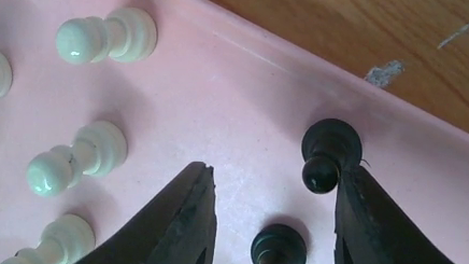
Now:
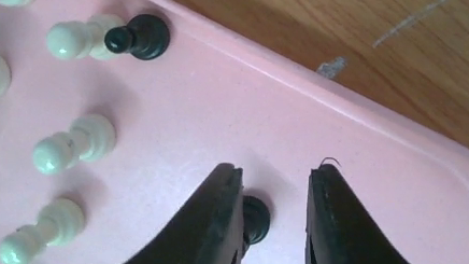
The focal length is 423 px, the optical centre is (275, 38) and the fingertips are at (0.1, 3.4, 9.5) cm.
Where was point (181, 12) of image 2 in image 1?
[197, 4]
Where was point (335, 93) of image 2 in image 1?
[387, 105]
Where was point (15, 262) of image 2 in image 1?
out of view
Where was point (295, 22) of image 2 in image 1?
[339, 16]
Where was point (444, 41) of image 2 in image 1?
out of view
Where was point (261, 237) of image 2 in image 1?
out of view
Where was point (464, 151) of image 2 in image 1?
out of view
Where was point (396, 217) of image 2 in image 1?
[464, 259]
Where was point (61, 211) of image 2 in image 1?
[68, 230]
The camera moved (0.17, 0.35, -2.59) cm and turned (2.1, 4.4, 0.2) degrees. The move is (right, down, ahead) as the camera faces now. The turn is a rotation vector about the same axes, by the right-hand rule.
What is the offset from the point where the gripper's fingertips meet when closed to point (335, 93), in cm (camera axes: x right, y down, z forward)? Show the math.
Same point in image 1: (387, 105)
Lens distortion: small
Corrected for the turn = (387, 105) rotated by (-2.1, -4.4, -0.2) degrees = (354, 119)
Disparity in y = 119 − 93 = 26 px
Pixels from centre = 119 − 38 = 81 px
Depth = (focal length × move down − pixels from centre × move ahead) ÷ disparity = (423 × 0.35 − 81 × (-2.59)) ÷ 26 = (148.05 − (-209.79)) ÷ 26 = 357.84 ÷ 26 = 13.8 cm
Right of the camera = (x − centre x) × depth ÷ focal length = (335 − 275) × 13.8 ÷ 423 = 2.0 cm
Down from the camera = (y − centre y) × depth ÷ focal length = (93 − 38) × 13.8 ÷ 423 = 1.8 cm
Offset = (right, down, depth) − fingertips = (2.0, 1.8, 13.8) − (0.1, 3.4, 9.5) = (1.9, -1.6, 4.3) cm
Is that point where the fingertips would close? no
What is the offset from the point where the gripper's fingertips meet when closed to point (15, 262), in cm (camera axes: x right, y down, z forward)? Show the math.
Same point in image 1: out of view, so can't triangulate
Depth by eye ≈ 13.2 cm
Right of the camera = (x − centre x) × depth ÷ focal length = (15 − 275) × 13.2 ÷ 423 = -8.1 cm
Down from the camera = (y − centre y) × depth ÷ focal length = (262 − 38) × 13.2 ÷ 423 = 7.0 cm
Offset = (right, down, depth) − fingertips = (-8.1, 7.0, 13.2) − (0.1, 3.4, 9.5) = (-8.2, 3.6, 3.7) cm
Is that point where the fingertips would close? no
